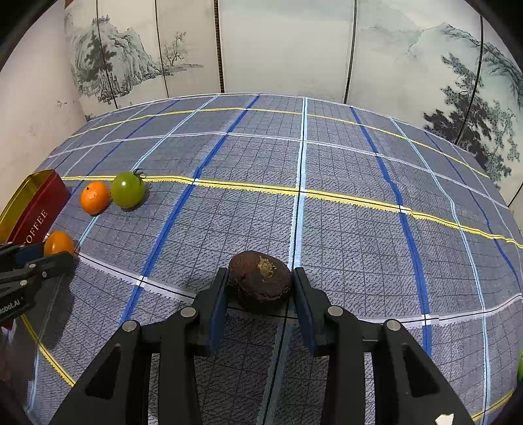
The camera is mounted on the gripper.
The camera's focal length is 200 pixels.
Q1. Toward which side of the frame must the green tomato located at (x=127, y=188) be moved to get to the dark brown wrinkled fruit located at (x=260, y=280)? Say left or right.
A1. right

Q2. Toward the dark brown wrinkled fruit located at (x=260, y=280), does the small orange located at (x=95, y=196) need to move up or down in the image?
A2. down

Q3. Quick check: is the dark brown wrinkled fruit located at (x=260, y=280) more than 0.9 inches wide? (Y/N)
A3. Y

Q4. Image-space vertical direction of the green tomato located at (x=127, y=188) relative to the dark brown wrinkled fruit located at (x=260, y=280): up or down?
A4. up

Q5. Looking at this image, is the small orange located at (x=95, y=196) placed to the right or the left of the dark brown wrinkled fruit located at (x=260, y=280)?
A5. left

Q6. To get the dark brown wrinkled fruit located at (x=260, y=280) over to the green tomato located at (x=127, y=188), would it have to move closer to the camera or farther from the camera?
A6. farther

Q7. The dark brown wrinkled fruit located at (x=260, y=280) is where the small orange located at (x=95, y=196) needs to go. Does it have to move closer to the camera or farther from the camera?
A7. closer

